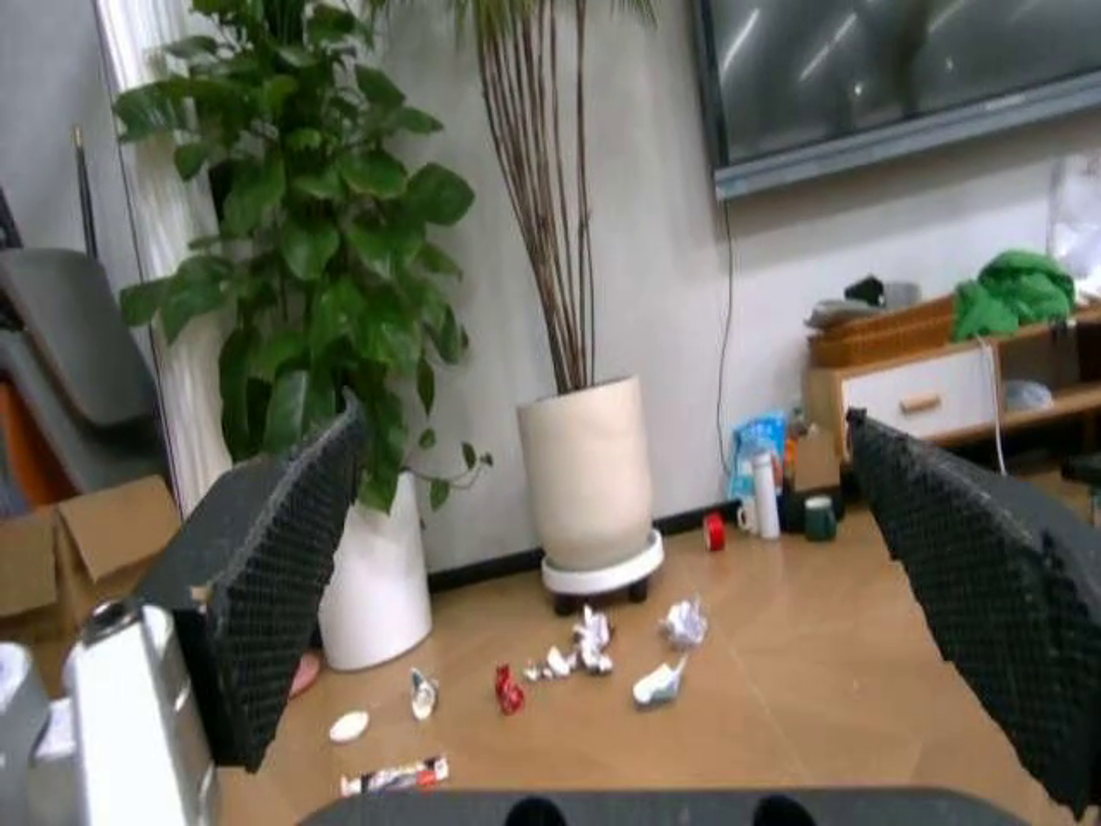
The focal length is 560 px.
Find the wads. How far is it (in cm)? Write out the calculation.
Location: (663, 684)
Endpoints: (633, 699), (683, 674)
Apparent size = sqrt((683 - 633)^2 + (699 - 674)^2) = 56 px
Real size: about 11.4 cm
Distance = focal length * real size / apparent size = 560 * 11.4 / 56 = 114.0 cm
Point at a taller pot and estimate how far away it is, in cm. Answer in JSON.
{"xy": [590, 482], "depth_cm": 158.9}
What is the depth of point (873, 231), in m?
2.058
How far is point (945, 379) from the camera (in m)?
1.743
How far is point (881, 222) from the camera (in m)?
2.054
